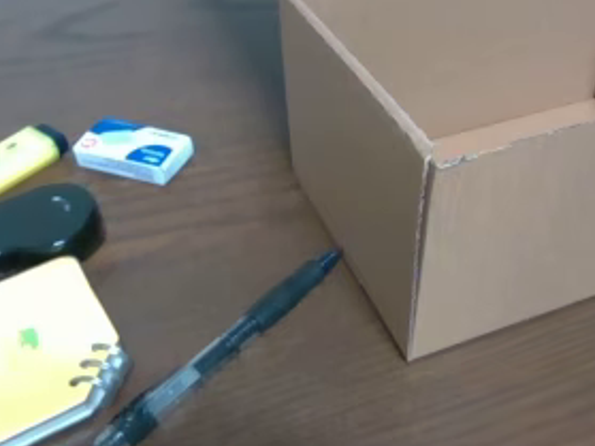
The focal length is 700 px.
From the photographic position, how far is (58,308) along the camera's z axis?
0.936 ft

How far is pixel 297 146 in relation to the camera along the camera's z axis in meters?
0.345

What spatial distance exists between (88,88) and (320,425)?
0.918ft

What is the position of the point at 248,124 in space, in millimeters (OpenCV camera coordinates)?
(-27, -55, 401)

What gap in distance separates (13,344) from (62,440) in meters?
0.046

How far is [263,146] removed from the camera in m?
0.386

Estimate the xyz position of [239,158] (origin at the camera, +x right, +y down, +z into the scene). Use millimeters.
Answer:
(-31, -34, 379)

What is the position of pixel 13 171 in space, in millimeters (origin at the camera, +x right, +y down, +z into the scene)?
(-144, -25, 363)

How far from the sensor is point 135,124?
0.381 metres

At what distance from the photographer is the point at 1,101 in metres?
0.433

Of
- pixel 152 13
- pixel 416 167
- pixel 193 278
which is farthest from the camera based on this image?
pixel 152 13

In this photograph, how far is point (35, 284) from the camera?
29.6 centimetres

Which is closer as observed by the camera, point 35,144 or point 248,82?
point 35,144

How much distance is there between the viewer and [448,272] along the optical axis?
24.3 centimetres

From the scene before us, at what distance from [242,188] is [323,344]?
4.34 inches

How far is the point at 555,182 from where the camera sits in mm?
231

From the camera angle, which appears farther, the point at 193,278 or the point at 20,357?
the point at 193,278

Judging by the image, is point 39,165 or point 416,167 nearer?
point 416,167

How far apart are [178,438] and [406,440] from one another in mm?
84

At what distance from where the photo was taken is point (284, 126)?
400mm

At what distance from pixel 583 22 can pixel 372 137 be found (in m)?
0.193

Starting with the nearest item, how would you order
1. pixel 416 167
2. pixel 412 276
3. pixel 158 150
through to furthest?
pixel 416 167 → pixel 412 276 → pixel 158 150

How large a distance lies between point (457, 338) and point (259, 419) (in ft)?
0.280
